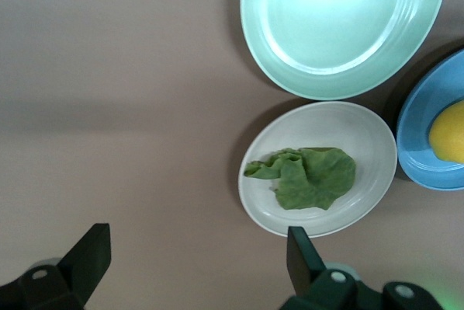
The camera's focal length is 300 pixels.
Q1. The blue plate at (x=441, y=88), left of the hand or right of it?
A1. Right

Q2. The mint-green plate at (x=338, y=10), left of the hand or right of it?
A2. Right

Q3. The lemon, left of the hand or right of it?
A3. Right

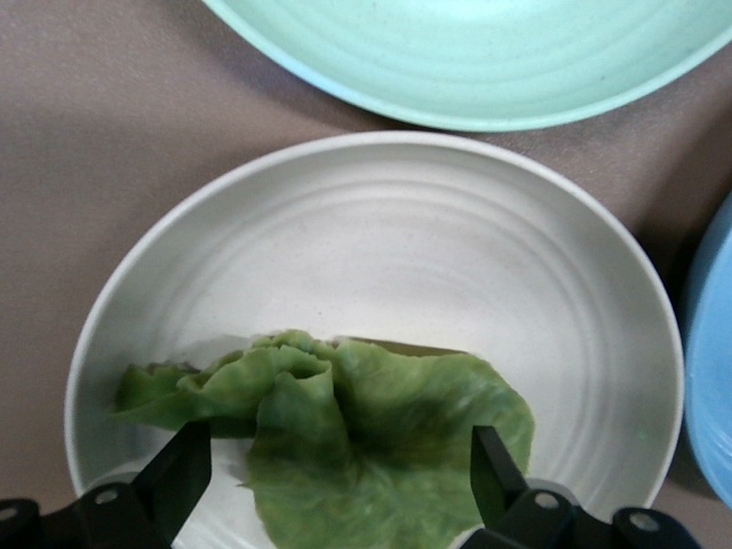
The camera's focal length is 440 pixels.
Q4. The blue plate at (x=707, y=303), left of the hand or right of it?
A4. Right

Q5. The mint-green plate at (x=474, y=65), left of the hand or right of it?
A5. Right

